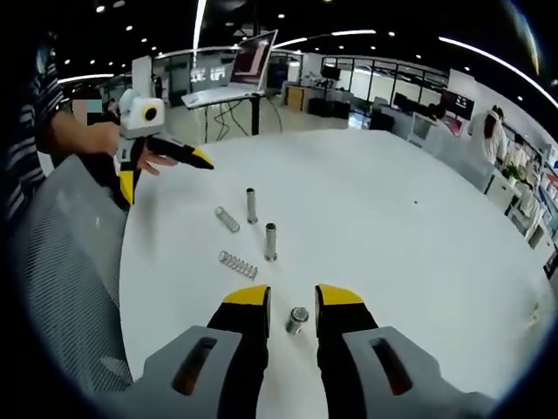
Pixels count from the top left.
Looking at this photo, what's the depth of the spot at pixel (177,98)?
~362.0 centimeters
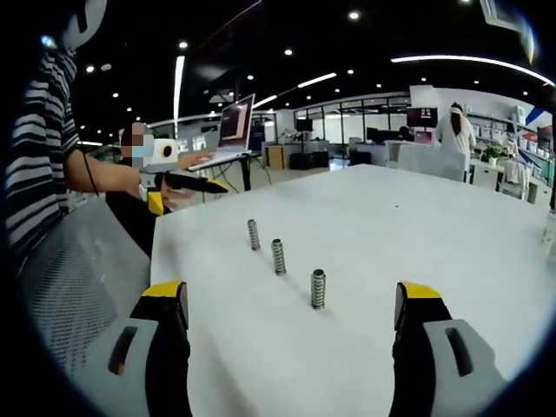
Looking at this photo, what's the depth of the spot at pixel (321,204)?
~51.9 centimeters
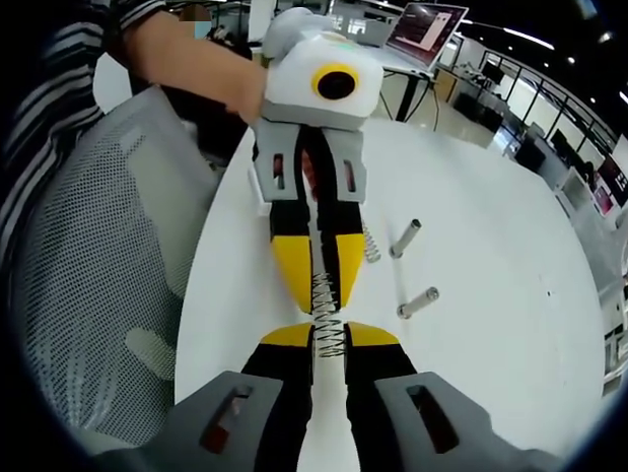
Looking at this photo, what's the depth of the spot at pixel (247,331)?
~17.7 centimeters
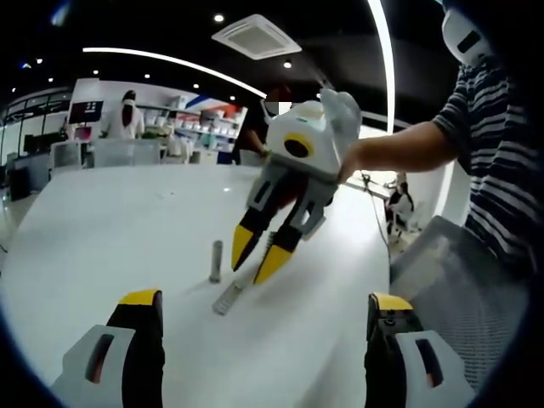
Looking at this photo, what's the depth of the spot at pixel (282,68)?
~300.9 centimeters
